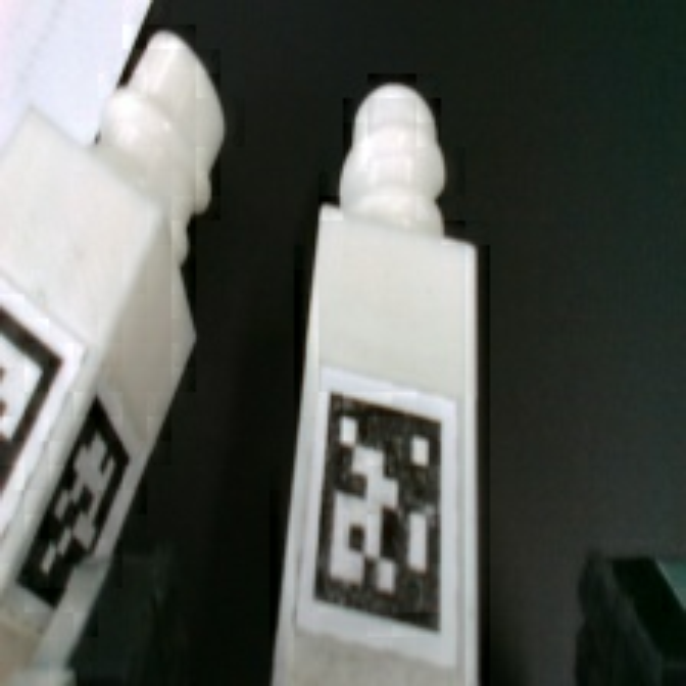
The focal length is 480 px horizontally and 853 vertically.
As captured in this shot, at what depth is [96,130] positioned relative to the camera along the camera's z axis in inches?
5.06

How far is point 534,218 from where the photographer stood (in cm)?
13.5

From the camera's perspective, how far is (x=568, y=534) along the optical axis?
0.370 ft

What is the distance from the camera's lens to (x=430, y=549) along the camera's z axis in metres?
0.078

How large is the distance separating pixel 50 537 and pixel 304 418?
0.141 ft

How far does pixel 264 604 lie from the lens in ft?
0.336

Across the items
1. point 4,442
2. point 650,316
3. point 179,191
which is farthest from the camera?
point 650,316

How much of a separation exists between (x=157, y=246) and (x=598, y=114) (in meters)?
0.129

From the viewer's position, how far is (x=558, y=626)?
0.352 ft

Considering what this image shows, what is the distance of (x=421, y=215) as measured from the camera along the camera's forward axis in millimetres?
100

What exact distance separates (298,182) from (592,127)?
3.51 inches

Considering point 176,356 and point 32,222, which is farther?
point 176,356

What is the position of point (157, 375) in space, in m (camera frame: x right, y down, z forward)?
(-0.039, 0.004, 0.100)

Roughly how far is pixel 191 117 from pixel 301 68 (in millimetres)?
43

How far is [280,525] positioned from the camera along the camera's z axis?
0.351ft

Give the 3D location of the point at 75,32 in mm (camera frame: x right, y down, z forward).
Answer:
(-77, -48, 136)

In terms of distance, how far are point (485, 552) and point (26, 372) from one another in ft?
0.303

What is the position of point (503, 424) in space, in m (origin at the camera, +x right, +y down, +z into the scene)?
(0.038, 0.012, 0.119)

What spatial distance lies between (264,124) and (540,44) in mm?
88

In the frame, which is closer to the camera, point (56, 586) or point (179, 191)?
point (56, 586)

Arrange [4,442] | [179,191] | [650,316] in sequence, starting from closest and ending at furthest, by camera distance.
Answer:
[4,442]
[179,191]
[650,316]

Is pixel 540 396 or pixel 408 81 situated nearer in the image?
pixel 540 396

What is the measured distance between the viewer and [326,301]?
0.088 meters
